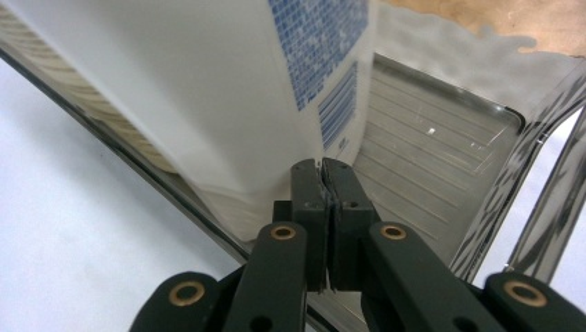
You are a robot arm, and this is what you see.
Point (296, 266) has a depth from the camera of 60 mm.
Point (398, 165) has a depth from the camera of 163 mm.
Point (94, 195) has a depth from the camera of 181 mm.
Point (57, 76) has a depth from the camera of 99 mm.
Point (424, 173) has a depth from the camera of 159 mm.
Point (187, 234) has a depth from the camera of 162 mm.
